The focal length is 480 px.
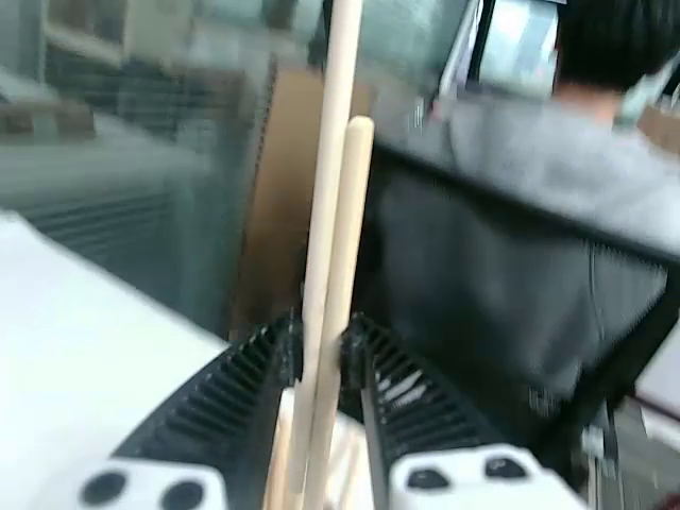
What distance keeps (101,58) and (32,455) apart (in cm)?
56.1

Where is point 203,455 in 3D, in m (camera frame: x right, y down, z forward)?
(-0.022, 0.035, 0.082)

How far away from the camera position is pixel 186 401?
9.4cm

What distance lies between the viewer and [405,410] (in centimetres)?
9.3

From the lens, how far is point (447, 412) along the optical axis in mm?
92

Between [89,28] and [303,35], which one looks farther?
[303,35]

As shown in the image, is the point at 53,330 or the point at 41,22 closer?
the point at 53,330

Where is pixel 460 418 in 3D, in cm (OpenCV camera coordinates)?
(2.4, 3.2, 9.1)

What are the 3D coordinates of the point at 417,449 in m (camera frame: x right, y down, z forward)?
(0.014, 0.035, 0.083)

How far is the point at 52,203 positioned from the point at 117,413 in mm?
411

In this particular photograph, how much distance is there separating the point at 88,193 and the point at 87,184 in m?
0.015

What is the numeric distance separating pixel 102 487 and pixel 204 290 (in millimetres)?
883

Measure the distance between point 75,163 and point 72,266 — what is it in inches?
8.01

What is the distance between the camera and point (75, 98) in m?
0.688

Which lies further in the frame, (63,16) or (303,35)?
(303,35)

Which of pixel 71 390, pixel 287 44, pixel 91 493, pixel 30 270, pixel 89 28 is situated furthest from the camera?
pixel 287 44

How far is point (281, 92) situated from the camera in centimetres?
75.2

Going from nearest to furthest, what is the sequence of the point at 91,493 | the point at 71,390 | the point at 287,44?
the point at 91,493 < the point at 71,390 < the point at 287,44

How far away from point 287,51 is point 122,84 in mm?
339

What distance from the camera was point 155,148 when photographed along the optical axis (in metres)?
0.771

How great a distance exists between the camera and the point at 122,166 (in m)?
0.745

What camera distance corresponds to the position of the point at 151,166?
775 mm

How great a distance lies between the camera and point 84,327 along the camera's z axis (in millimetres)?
485
